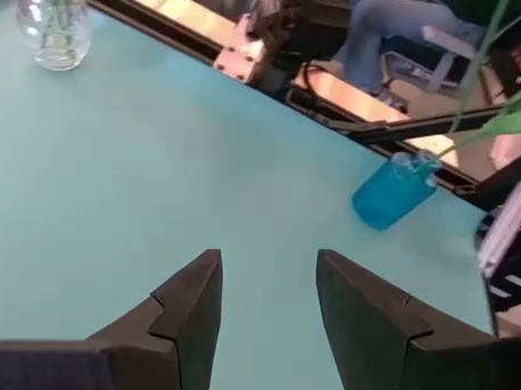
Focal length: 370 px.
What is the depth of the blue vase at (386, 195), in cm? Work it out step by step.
Actual size ≈ 11.2 cm
Opposite edges: (360, 217), (435, 156)
Size in pixels = √((435 - 360)² + (217 - 156)²) = 97 px
Distance from the camera = focal length × actual size / size in pixels = 370 × 11.2 / 97 = 42.7 cm
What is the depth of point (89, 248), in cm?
32.2
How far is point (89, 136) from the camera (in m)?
0.386
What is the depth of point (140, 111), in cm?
43.0
